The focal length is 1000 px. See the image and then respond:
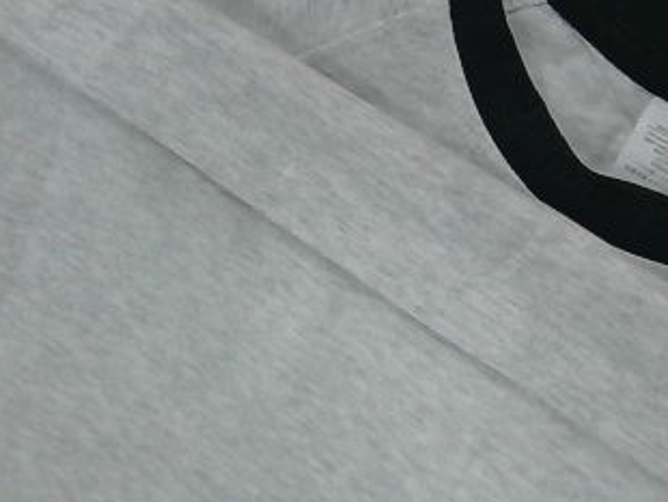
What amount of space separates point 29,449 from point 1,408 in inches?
0.67

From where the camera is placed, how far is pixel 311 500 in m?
0.310

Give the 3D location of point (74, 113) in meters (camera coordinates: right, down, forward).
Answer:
(-0.084, -0.045, 0.330)

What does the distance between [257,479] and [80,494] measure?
6.4 cm

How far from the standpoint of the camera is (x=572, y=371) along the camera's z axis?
0.274m

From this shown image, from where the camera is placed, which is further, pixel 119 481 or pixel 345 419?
pixel 119 481

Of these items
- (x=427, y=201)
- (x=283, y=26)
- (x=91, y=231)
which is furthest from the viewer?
(x=91, y=231)

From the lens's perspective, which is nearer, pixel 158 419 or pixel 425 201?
pixel 425 201

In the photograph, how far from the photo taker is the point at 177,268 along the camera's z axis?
1.055 feet

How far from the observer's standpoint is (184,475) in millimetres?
326

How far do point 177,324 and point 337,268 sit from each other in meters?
0.058

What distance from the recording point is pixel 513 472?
28.4cm

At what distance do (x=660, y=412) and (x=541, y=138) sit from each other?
8.3 centimetres

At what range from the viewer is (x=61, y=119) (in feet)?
1.091

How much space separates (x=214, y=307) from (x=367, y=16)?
4.02 inches

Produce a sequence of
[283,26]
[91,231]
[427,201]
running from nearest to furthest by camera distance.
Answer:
1. [427,201]
2. [283,26]
3. [91,231]

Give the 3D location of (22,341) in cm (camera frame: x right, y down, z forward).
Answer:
(-10.3, 3.0, 34.5)

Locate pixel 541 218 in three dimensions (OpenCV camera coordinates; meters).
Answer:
(0.058, -0.009, 0.277)

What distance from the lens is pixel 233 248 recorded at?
314 mm

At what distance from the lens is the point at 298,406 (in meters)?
0.309

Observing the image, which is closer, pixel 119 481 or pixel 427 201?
pixel 427 201

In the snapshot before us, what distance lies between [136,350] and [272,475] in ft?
0.195

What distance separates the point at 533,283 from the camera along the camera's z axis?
276mm
